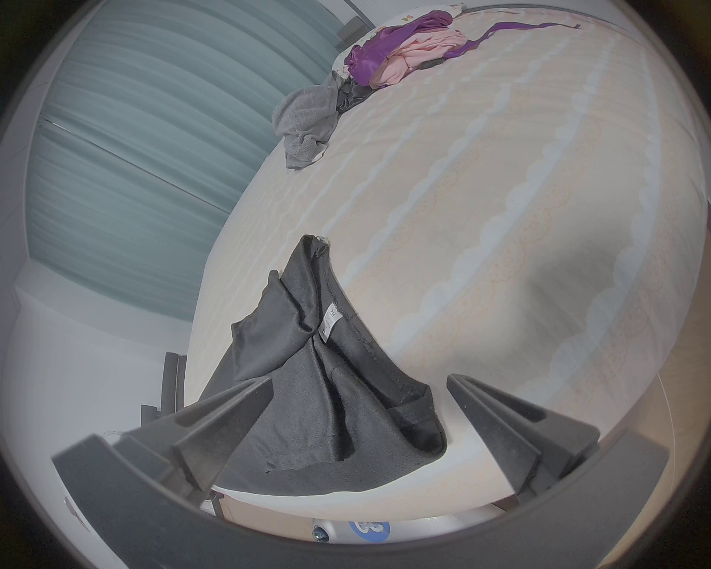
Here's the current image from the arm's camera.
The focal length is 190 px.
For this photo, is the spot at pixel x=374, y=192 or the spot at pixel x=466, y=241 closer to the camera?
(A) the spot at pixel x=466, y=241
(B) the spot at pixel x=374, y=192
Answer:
(A)
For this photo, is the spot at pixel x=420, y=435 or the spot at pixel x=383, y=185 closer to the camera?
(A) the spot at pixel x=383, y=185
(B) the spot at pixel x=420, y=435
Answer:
(B)
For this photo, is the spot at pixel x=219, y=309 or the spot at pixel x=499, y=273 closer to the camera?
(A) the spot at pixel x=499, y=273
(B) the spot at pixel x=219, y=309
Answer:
(A)
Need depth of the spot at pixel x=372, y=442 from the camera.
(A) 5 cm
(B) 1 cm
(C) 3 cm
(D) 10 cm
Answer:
(D)
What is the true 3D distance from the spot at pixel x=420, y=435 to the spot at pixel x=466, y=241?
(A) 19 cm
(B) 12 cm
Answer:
(B)
